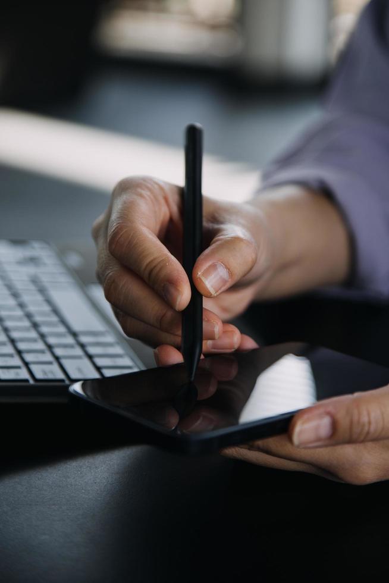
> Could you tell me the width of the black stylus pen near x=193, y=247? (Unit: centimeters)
About 0.8 cm
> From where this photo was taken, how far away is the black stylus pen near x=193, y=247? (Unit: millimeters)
About 556 mm
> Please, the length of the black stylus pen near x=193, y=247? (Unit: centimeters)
About 11.7 cm
